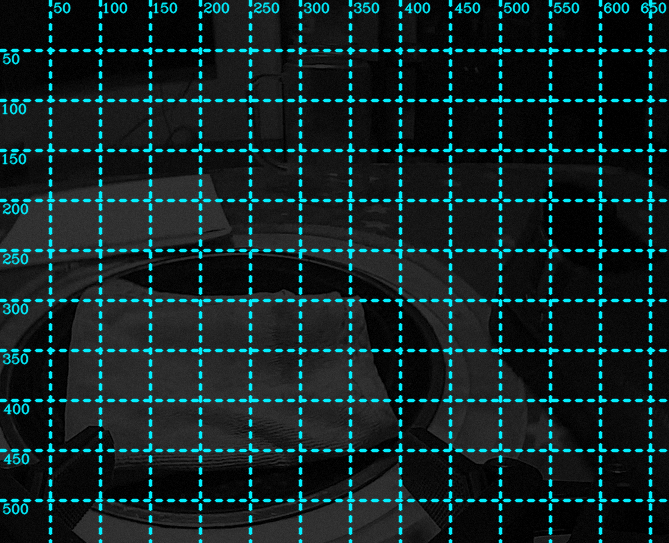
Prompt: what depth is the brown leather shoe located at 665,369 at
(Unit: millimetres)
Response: 155

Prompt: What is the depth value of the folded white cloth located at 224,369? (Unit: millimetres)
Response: 231

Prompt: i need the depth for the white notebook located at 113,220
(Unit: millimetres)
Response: 403

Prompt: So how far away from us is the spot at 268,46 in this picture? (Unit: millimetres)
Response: 2120

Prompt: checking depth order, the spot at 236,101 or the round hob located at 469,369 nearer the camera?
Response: round hob located at 469,369

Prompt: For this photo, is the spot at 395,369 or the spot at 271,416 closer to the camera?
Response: spot at 271,416

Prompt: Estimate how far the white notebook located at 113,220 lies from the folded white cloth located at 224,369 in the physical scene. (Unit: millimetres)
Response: 233

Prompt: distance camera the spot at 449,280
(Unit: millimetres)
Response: 334

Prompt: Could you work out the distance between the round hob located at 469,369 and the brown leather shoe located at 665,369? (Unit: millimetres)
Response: 109

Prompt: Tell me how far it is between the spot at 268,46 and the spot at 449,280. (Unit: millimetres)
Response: 2067

